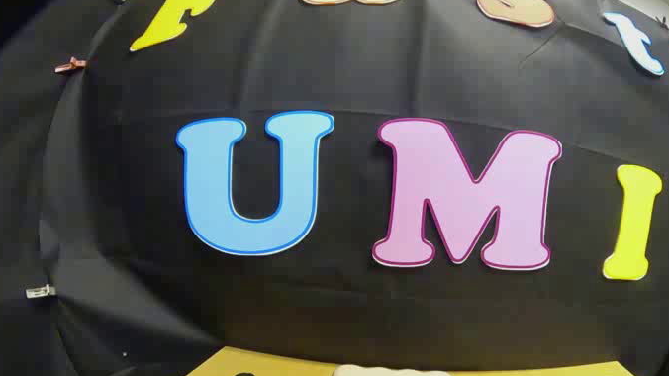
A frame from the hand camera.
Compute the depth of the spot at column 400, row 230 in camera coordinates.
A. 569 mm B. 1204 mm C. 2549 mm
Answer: A
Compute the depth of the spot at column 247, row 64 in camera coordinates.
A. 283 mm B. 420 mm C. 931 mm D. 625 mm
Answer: D
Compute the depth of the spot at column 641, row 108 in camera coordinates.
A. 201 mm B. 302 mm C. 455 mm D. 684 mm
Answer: C
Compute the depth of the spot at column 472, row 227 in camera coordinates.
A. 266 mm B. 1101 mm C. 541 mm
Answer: C
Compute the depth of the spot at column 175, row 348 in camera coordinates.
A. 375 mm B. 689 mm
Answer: B
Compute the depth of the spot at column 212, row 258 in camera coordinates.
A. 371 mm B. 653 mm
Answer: B
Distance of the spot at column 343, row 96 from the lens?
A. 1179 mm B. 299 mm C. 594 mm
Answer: C
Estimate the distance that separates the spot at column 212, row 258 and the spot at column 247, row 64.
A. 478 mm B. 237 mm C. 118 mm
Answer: A
